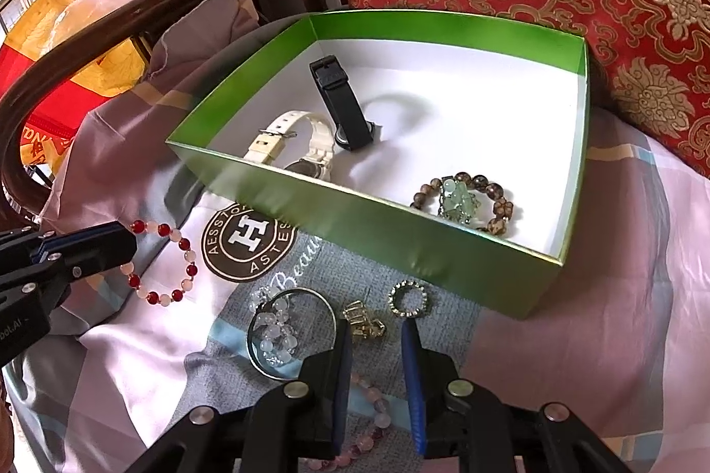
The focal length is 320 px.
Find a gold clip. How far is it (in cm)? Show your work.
Position in the image: (366, 322)
Endpoints: (345, 305), (376, 337)
Size in pixels = sqrt((376 - 345)^2 + (337 - 305)^2) = 45 px
Physical size ≈ 2.6 cm
Depth = focal length * physical size / size in pixels = 320 * 2.6 / 45 = 18.5 cm
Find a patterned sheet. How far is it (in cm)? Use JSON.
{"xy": [641, 350], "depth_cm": 12.7}
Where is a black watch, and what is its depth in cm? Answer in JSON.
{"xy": [345, 103], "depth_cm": 21.9}
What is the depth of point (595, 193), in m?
0.183
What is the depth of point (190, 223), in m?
0.249
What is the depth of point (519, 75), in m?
0.226
